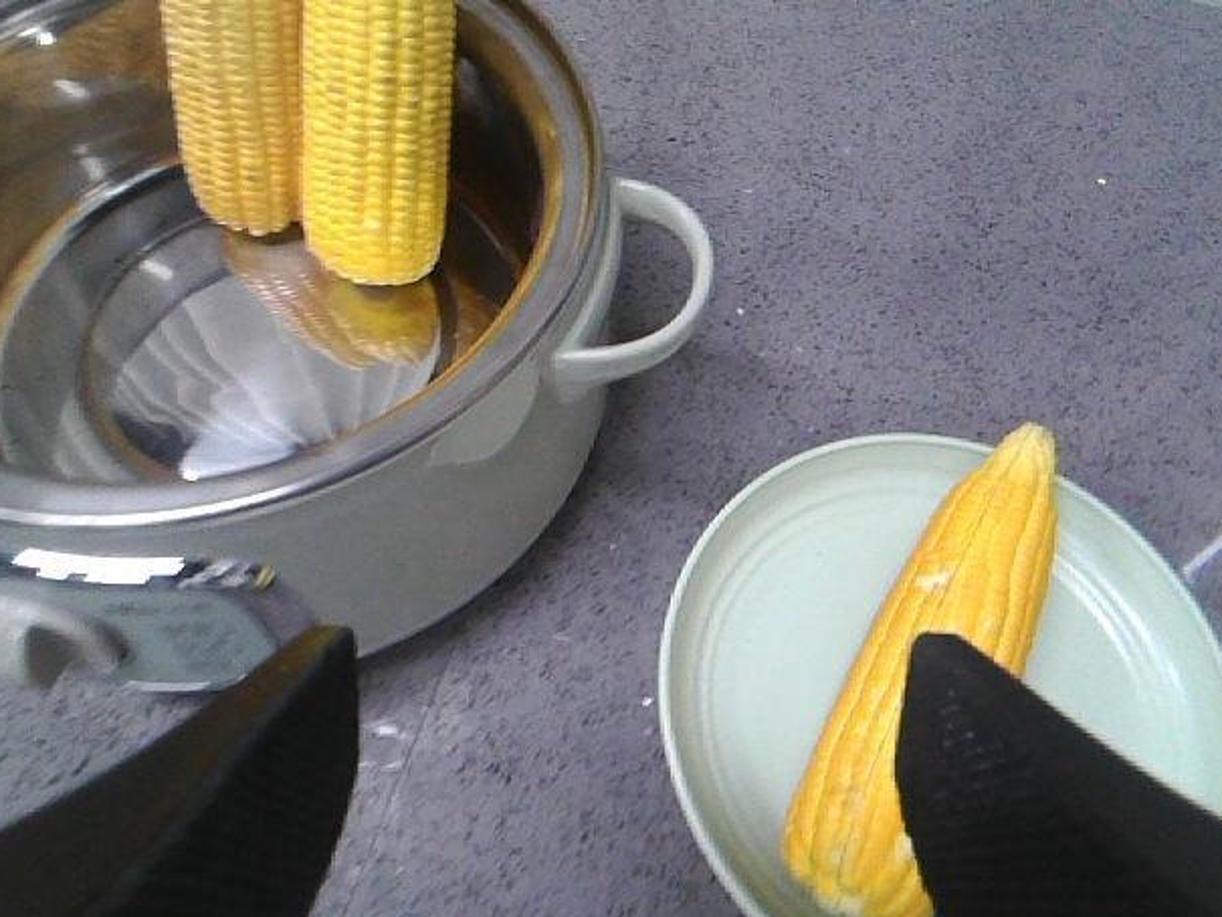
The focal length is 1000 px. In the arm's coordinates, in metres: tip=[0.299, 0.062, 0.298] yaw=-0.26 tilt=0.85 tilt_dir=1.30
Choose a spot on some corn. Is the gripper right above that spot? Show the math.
Corn: at (376, 55)
Where the gripper would land: (611, 877)
Offset right in the picture ≈ -0.081 m
Offset up in the picture ≈ 0.225 m
Picture right, in the arm's axes = (cos(yaw), sin(yaw)) = (cos(-0.26), sin(-0.26)) = (0.966, -0.257)
Picture up, in the arm's axes = (-sin(yaw), cos(yaw)) = (0.257, 0.966)
Move = offset right × picture right + offset up × picture up = -0.081 × (0.966, -0.257) + 0.225 × (0.257, 0.966) = (-0.020, 0.238) m
Target = tip + move = (0.299, 0.062) + (-0.020, 0.238) = (0.279, 0.300) m
Length of the move = √((-0.020)² + 0.238²) = 0.239 m
Lined up (within 0.02 m)? 0.239 ≥ 0.02, so no
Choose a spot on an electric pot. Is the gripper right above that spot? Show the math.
Electric pot: at (223, 475)
Where the gripper would land: (611, 877)
Offset right in the picture ≈ -0.101 m
Offset up in the picture ≈ 0.082 m
Picture right, in the arm's axes = (cos(yaw), sin(yaw)) = (cos(-0.26), sin(-0.26)) = (0.966, -0.257)
Picture up, in the arm's axes = (-sin(yaw), cos(yaw)) = (0.257, 0.966)
Move = offset right × picture right + offset up × picture up = -0.101 × (0.966, -0.257) + 0.082 × (0.257, 0.966) = (-0.076, 0.105) m
Target = tip + move = (0.299, 0.062) + (-0.076, 0.105) = (0.223, 0.167) m
Length of the move = √((-0.076)² + 0.105²) = 0.130 m
Lined up (within 0.02 m)? 0.130 ≥ 0.02, so no
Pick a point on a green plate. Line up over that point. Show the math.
Green plate: at (788, 576)
Where the gripper would land: (611, 877)
Offset right in the picture ≈ 0.064 m
Offset up in the picture ≈ 0.105 m
Picture right, in the arm's axes = (cos(yaw), sin(yaw)) = (cos(-0.26), sin(-0.26)) = (0.966, -0.257)
Picture up, in the arm's axes = (-sin(yaw), cos(yaw)) = (0.257, 0.966)
Move = offset right × picture right + offset up × picture up = 0.064 × (0.966, -0.257) + 0.105 × (0.257, 0.966) = (0.089, 0.085) m
Target = tip + move = (0.299, 0.062) + (0.089, 0.085) = (0.388, 0.147) m
Length of the move = √(0.089² + 0.085²) = 0.123 m
Lined up to begin with (within 0.02 m)? 0.123 ≥ 0.02, so no
